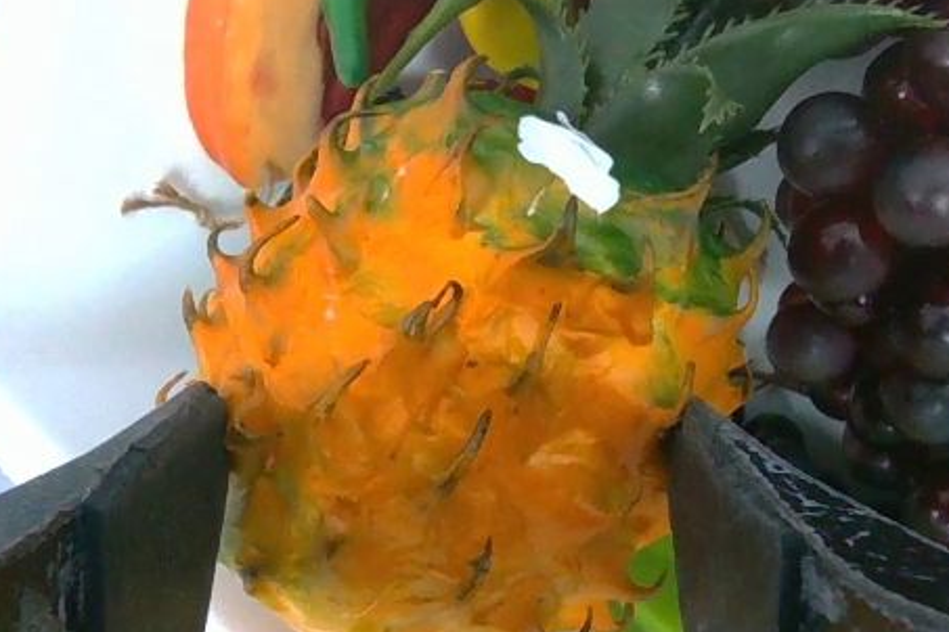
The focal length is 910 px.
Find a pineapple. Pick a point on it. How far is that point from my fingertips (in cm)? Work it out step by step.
Where the fingertips would meet: pixel (455, 413), depth ≈ 14.9 cm
Pineapple: pixel (466, 333), depth ≈ 13.0 cm
Forward = object depth - fingertip depth = 13.0 - 14.9 = -1.9 cm
Right of the fingertips ≈ 0.2 cm
Down from the fingertips ≈ -1.4 cm
Total distance = √(forward² + right² + down²) = √((-1.9)² + 0.2² + (-1.4)²) = 2.4 cm
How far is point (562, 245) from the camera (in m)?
0.13
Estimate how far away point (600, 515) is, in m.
0.14
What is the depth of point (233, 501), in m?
0.14
